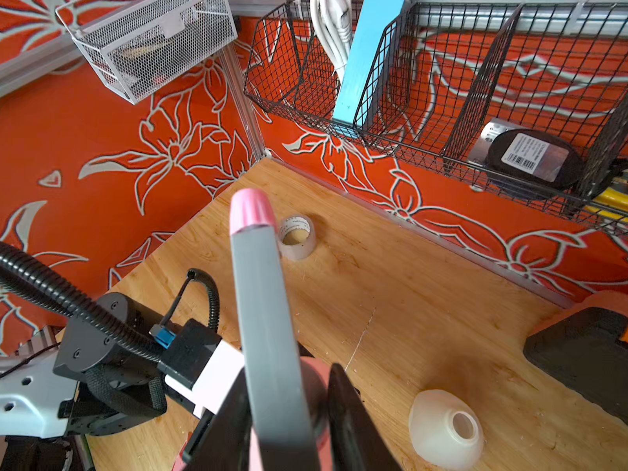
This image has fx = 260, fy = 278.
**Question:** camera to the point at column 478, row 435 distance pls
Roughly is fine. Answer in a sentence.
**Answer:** The depth is 0.30 m.

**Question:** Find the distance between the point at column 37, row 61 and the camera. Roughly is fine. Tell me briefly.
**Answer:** 0.41 m or so.

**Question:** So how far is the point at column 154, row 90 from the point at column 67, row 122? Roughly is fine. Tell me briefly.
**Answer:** roughly 0.21 m

